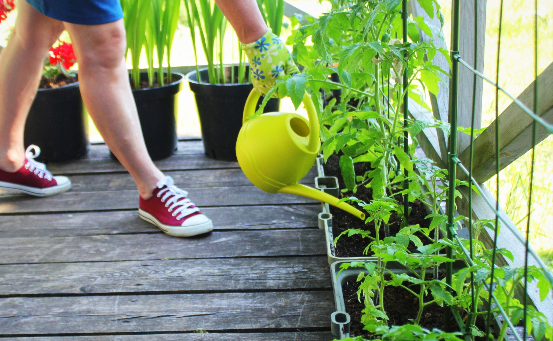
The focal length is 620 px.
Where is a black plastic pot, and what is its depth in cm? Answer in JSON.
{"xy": [222, 112], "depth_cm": 231.7}
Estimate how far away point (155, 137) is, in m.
2.384
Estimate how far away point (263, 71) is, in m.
1.573
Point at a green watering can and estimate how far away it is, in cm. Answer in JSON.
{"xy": [282, 151], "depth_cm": 159.8}
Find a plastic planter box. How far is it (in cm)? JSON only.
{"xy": [328, 217], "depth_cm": 169.5}
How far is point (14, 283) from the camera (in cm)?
168.1
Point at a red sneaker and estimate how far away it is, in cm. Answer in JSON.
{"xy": [173, 211], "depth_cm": 187.9}
